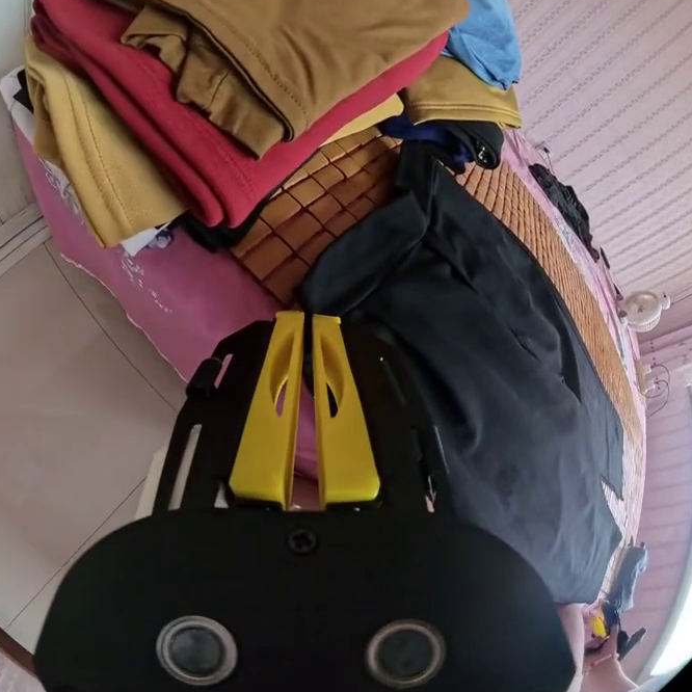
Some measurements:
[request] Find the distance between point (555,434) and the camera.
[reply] 35.5 centimetres
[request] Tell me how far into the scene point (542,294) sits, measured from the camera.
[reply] 54.0 centimetres
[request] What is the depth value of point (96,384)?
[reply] 64.6 centimetres
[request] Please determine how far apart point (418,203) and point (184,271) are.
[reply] 30.8 centimetres
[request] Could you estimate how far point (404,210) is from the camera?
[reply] 32.8 centimetres
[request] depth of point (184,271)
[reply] 25.2 centimetres
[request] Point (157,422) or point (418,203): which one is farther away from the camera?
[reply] point (157,422)
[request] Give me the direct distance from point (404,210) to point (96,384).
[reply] 89.5 centimetres
